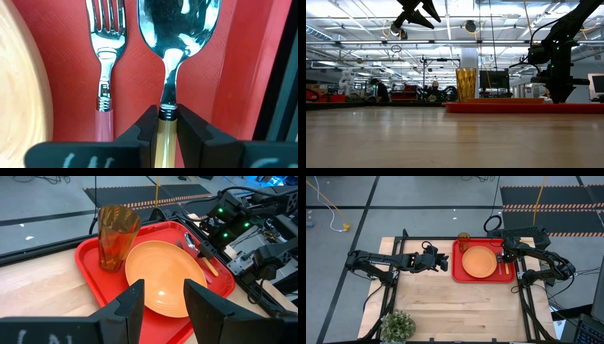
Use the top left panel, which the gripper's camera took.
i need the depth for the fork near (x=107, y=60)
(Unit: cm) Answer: 11.4
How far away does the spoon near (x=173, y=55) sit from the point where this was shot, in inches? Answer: 3.8
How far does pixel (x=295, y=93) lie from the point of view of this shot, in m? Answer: 0.107
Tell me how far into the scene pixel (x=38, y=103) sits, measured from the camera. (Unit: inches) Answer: 3.7
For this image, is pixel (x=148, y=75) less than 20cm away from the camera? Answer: Yes
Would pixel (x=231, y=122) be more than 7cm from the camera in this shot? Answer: Yes
